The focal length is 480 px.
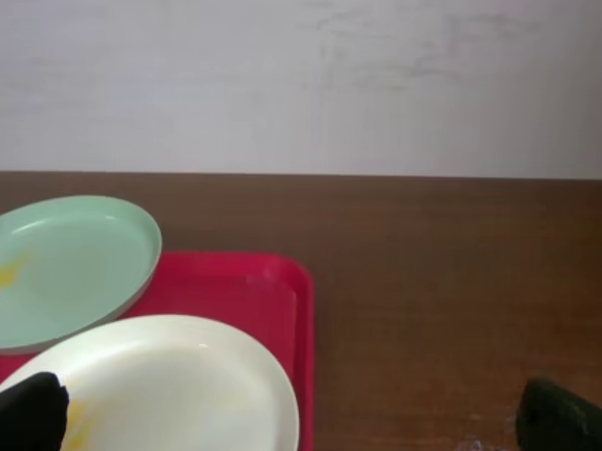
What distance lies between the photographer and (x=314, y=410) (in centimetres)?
30.1

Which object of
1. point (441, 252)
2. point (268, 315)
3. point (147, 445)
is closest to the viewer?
point (147, 445)

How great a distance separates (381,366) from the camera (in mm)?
335

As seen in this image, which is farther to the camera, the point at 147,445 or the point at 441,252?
the point at 441,252

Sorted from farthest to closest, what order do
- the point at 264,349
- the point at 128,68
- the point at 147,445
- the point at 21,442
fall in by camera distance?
the point at 128,68 > the point at 264,349 > the point at 147,445 > the point at 21,442

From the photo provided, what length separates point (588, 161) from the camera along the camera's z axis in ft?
2.009

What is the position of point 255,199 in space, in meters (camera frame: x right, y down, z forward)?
(-0.054, -0.030, 0.566)

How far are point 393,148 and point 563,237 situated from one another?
22.4 centimetres

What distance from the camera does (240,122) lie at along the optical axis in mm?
604

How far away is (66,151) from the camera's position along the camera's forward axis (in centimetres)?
63.3

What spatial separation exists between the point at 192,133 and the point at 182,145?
2.2cm

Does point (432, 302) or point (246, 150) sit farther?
point (246, 150)

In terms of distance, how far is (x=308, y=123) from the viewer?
602 millimetres

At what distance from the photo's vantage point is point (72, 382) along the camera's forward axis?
304 mm

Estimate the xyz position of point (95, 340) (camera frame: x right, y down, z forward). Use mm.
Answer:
(-141, 79, 322)

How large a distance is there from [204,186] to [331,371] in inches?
13.38

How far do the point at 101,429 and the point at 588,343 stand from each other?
13.50 inches

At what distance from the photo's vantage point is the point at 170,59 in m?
0.569

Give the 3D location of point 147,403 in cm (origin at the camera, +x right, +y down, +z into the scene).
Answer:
(-9.8, 11.3, 29.8)

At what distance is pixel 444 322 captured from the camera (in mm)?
376

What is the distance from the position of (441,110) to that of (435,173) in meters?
0.084

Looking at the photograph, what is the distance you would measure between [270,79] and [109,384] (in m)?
0.399

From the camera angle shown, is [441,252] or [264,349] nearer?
[264,349]
